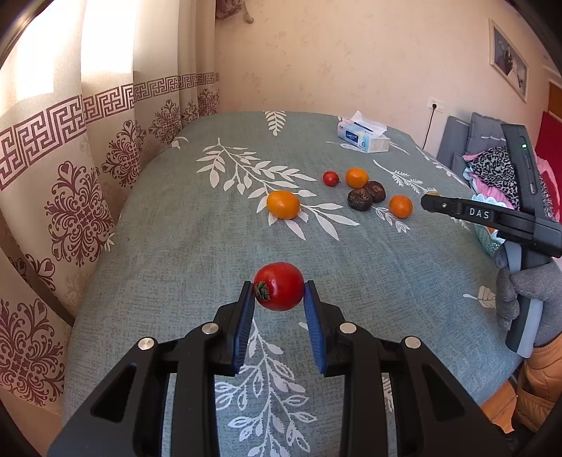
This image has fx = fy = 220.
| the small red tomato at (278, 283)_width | 28 mm. |
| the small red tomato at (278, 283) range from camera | 112 mm. |
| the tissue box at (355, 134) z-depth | 497 mm. |
